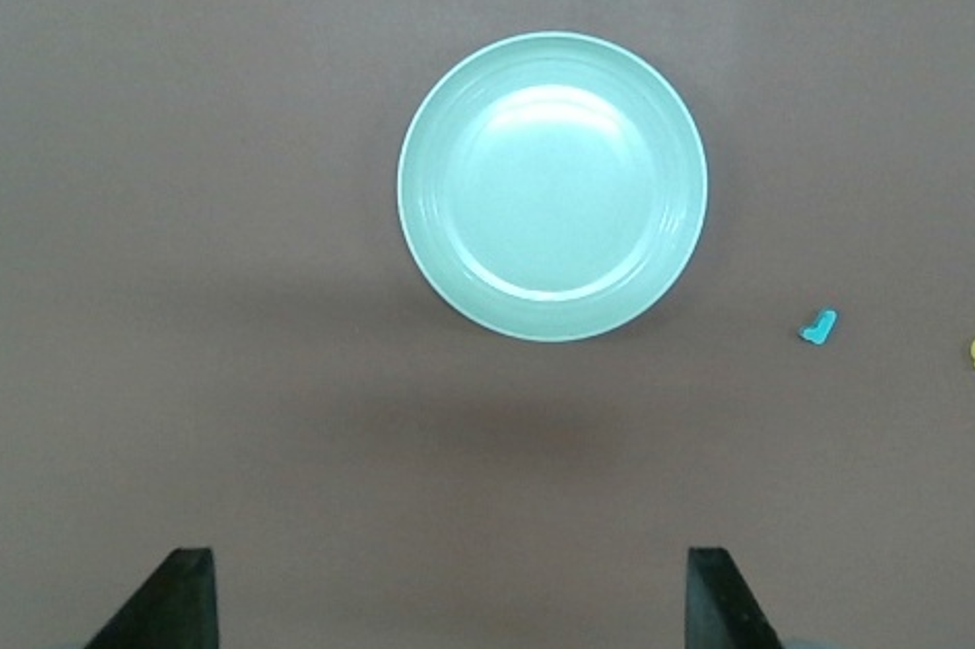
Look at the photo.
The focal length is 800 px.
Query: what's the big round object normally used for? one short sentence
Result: It's normally used for serving or holding food.
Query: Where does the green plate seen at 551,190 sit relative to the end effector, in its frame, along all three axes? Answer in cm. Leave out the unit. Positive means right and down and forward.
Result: (4.1, -7.7, 37.2)
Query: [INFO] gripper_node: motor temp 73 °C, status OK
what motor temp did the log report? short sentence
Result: The log reported a motor temp of 73 °C.
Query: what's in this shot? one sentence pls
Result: A pale green plate sits on a plain brownish surface with a small teal piece to its right, a bit of something yellow at the right edge, and two dark gripper fingers at the bottom.
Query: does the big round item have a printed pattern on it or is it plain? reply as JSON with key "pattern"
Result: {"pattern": "plain"}
